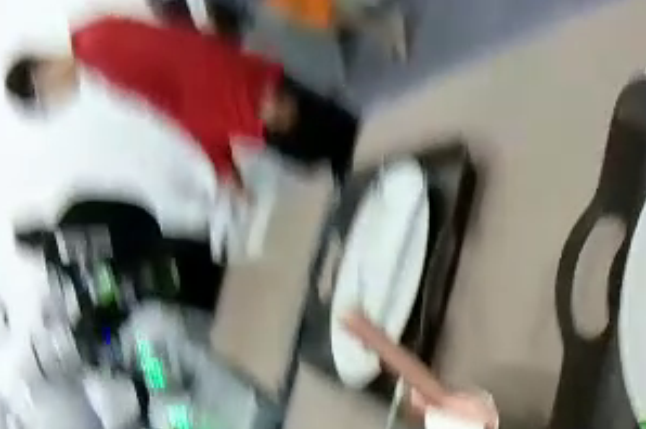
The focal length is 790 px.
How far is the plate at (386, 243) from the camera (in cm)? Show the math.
Physical size ≈ 27.6 cm
Opposite edges: (351, 386), (408, 159)
Apparent size = sqrt((408 - 351)^2 + (386 - 159)^2) = 234 px
Depth = focal length * physical size / apparent size = 790 * 27.6 / 234 = 93.2 cm
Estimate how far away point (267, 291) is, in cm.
232.8
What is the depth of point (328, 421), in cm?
99.2
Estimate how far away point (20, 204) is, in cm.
441.3
